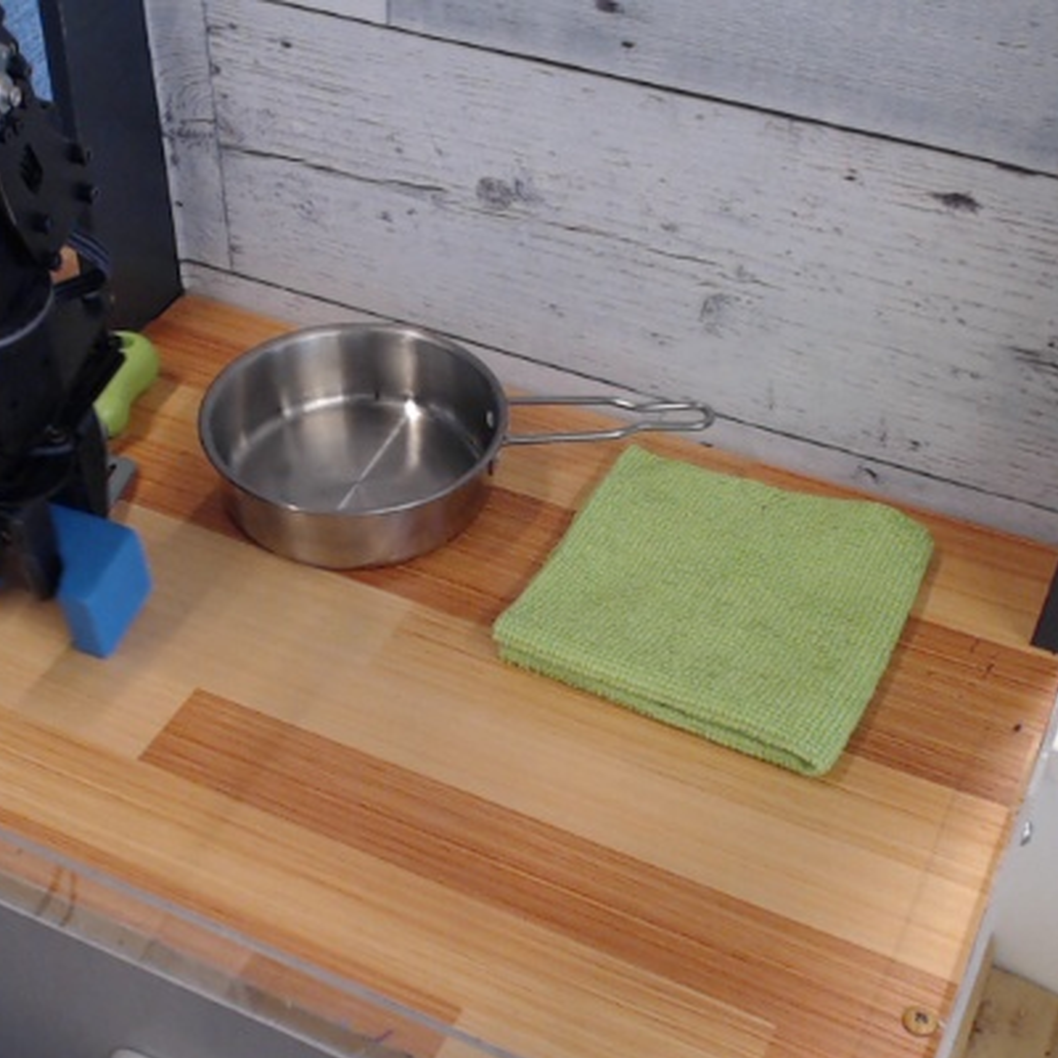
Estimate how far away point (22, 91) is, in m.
0.352
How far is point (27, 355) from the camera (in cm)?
41.6
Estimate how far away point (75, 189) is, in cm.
39.6
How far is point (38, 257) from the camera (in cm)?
38.5
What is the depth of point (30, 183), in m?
0.367
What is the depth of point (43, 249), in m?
0.383
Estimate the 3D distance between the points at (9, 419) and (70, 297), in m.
0.058
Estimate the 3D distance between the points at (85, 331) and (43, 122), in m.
0.092
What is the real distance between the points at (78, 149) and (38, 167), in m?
0.022
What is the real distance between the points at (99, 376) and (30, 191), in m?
0.111
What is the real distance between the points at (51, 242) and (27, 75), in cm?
4.4
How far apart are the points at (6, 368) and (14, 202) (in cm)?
5.8
